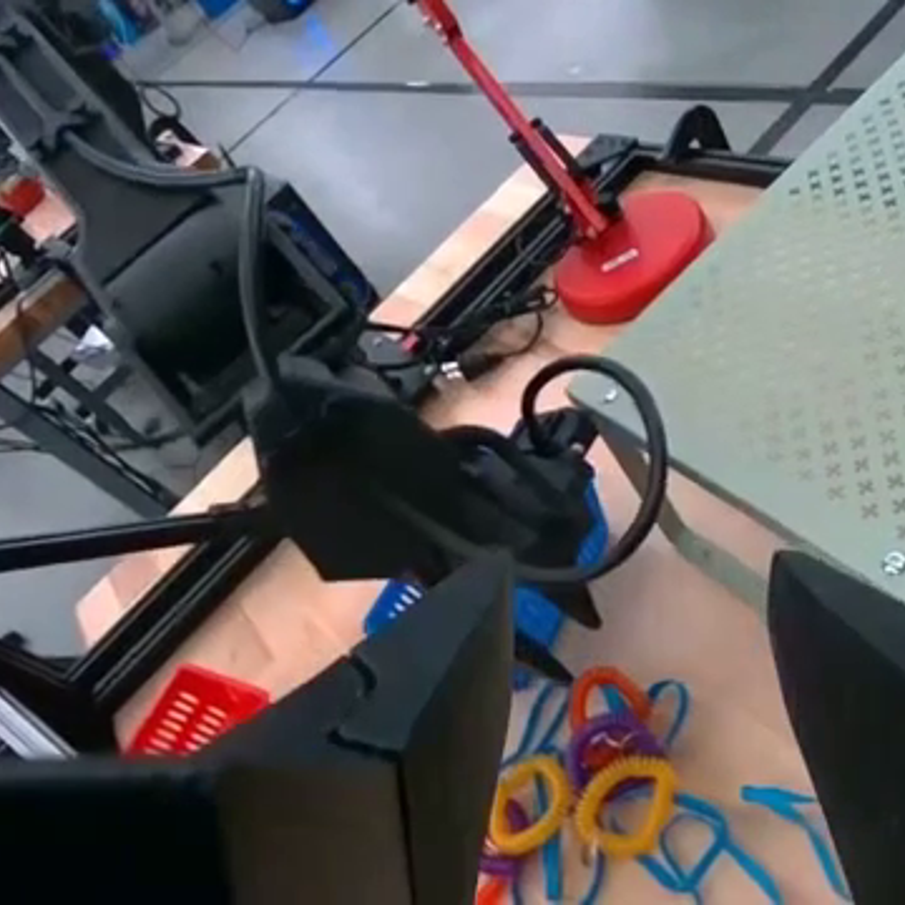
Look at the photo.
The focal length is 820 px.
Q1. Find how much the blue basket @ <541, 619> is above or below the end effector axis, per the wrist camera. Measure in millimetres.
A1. 222mm down

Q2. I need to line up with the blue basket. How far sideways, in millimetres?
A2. 31mm to the left

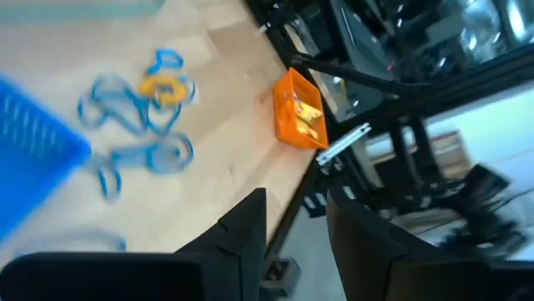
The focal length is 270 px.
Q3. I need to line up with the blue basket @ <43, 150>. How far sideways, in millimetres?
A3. 203mm to the left

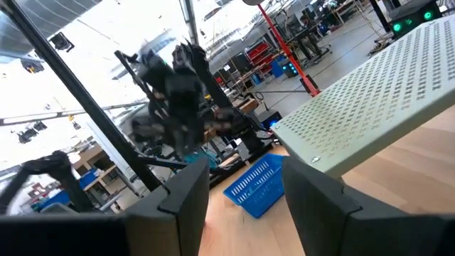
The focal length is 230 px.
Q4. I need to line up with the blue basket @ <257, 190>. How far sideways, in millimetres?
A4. 51mm to the right

